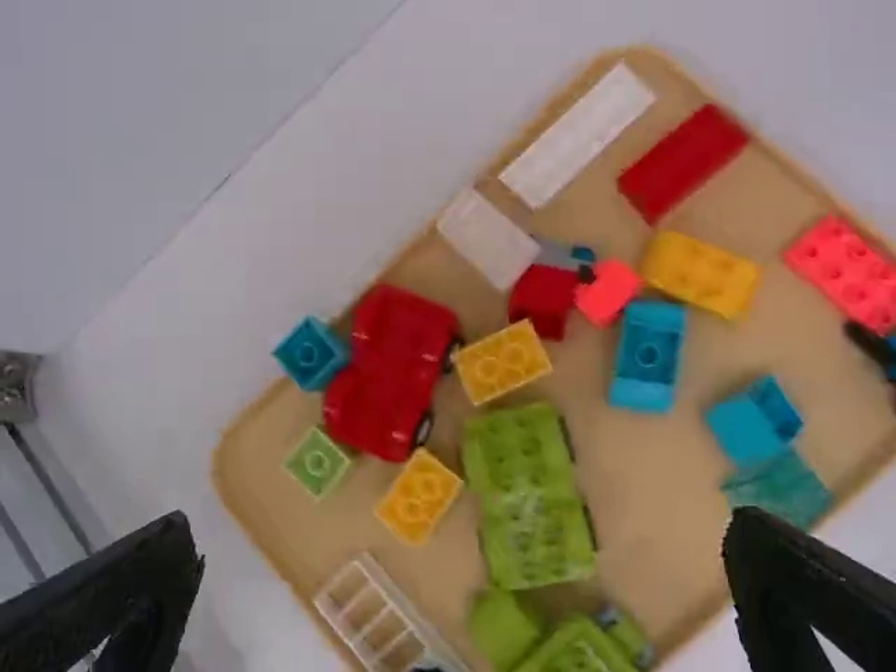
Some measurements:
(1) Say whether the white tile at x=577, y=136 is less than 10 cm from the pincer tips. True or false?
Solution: False
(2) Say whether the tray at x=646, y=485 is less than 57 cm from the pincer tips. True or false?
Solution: True
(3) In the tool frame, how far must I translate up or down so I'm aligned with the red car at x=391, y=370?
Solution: 8.1 cm down
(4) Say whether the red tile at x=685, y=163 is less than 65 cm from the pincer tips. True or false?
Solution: True
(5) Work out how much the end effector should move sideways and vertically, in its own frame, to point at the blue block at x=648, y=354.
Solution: 10.1 cm right, then 6.3 cm down
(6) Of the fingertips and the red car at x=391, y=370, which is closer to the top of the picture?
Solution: The red car at x=391, y=370
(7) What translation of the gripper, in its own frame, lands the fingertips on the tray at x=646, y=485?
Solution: 10.4 cm right, then 13.5 cm down, then 17.0 cm forward
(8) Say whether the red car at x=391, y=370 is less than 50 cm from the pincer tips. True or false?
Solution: True
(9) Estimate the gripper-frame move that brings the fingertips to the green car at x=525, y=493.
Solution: 3.5 cm right, then 13.3 cm down, then 16.1 cm forward
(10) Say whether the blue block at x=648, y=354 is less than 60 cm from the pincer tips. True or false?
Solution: True
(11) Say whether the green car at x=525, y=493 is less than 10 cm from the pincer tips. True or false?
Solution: False
